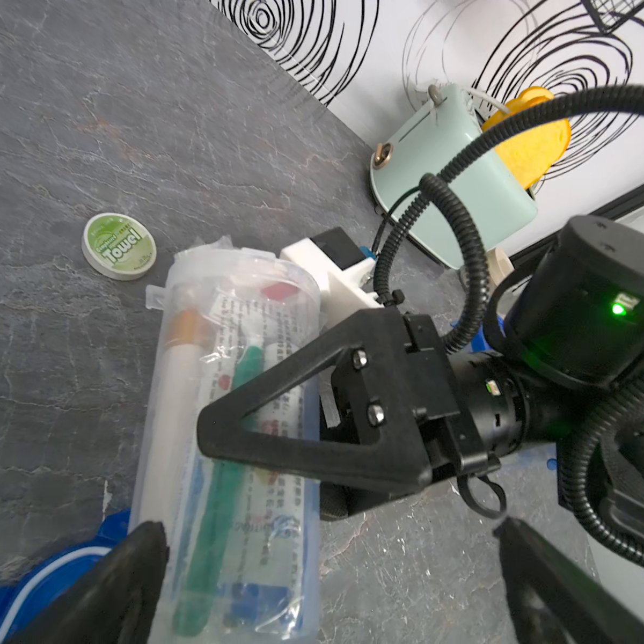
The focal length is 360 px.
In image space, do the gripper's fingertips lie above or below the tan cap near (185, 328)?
below
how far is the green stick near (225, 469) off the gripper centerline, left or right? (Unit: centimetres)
4 cm to the left
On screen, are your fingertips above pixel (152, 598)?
yes
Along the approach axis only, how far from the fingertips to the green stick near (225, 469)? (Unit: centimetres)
3 cm
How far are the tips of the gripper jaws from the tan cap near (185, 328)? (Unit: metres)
0.10 m
